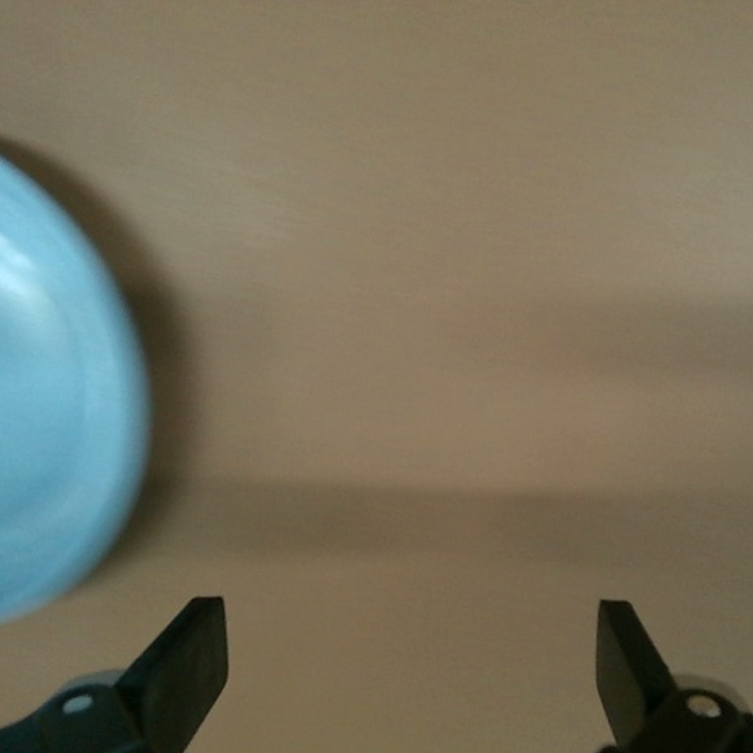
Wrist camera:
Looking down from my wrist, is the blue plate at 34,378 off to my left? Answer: Yes.
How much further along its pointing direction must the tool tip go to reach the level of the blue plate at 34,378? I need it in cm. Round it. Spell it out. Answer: Nine centimetres.
